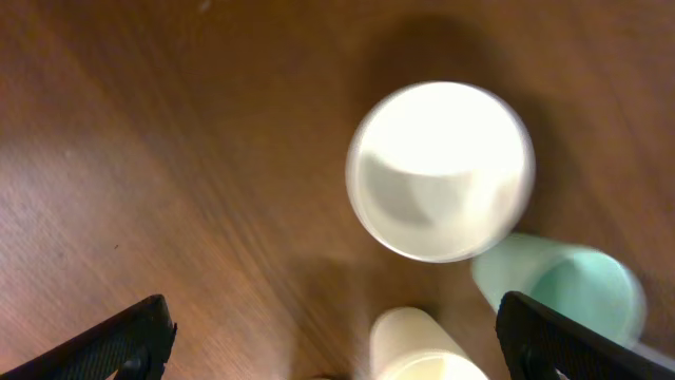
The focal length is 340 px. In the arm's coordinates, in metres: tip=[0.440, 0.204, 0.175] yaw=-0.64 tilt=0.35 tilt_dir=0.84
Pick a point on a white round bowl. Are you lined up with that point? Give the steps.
White round bowl: pixel (440, 168)
Where the gripper would land: (330, 207)
Error right in the picture ≈ 0.089 m
Error up in the picture ≈ 0.033 m
Picture right, in the arm's axes = (cos(yaw), sin(yaw)) = (cos(-0.64), sin(-0.64)) = (0.802, -0.597)
Picture up, in the arm's axes = (-sin(yaw), cos(yaw)) = (0.597, 0.802)
Move = error right × picture right + error up × picture up = 0.089 × (0.802, -0.597) + 0.033 × (0.597, 0.802) = (0.091, -0.027) m
Target = tip + move = (0.440, 0.204) + (0.091, -0.027) = (0.531, 0.177) m
Length of the move = √(0.091² + (-0.027)²) = 0.095 m
Lined up (within 0.02 m)? 0.095 ≥ 0.02, so no
